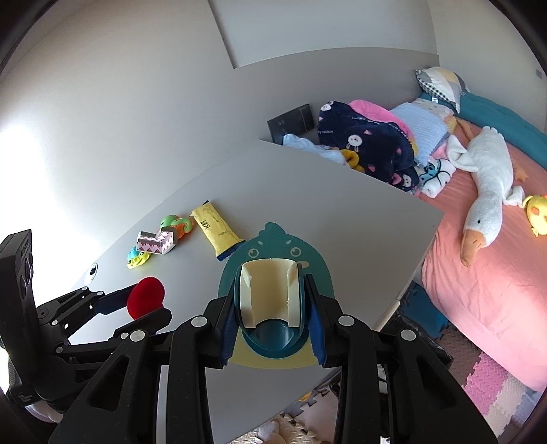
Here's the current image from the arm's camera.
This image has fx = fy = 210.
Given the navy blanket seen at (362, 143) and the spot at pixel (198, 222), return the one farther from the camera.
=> The navy blanket seen at (362, 143) is the more distant one.
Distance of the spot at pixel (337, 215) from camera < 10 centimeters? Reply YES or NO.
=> NO
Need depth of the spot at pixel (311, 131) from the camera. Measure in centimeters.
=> Its depth is about 64.6 centimeters.
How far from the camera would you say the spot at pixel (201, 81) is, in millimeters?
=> That's 379 millimeters.
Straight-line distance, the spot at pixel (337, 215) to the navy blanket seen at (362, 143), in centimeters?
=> approx 30.2 centimeters
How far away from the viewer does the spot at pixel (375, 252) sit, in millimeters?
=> Approximately 241 millimeters.
